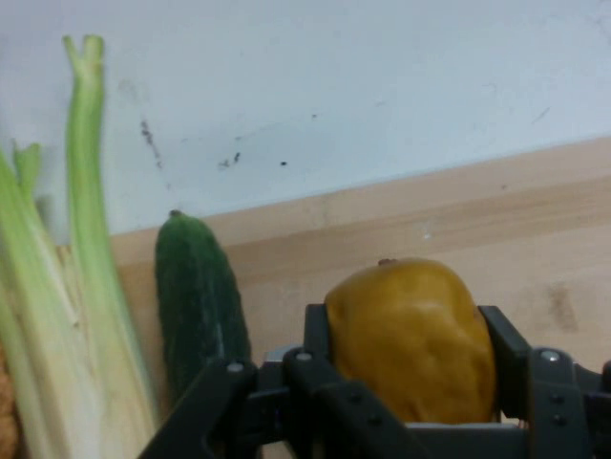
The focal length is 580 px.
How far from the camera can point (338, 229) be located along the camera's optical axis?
0.30 m

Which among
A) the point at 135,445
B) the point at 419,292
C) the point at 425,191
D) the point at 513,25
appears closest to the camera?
the point at 419,292

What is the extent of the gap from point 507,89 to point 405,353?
22.6 cm

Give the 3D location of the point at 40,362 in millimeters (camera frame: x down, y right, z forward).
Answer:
(62, -123, 270)

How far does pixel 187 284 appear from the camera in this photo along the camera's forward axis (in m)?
0.27

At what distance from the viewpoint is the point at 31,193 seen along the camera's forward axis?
0.33 m

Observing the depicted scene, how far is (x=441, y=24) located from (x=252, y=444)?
0.958 ft

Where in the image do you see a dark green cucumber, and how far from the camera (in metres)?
(199,295), 0.267 metres

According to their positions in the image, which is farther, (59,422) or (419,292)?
(59,422)

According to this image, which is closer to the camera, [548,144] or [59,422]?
[59,422]

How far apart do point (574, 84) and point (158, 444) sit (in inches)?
11.60

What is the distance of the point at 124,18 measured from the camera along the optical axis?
401 mm

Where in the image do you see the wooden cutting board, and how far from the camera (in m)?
[516, 220], 0.277 m

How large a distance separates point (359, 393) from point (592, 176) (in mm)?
217

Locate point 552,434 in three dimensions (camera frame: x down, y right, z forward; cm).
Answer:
(3.5, 4.1, 9.8)

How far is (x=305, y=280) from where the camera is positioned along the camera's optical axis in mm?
292

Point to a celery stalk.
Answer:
[85, 286]

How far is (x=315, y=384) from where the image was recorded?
11.9 cm

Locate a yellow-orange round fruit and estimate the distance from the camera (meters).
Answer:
(413, 334), 0.146 meters

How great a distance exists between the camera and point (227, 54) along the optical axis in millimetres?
375

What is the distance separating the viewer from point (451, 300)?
5.99 inches
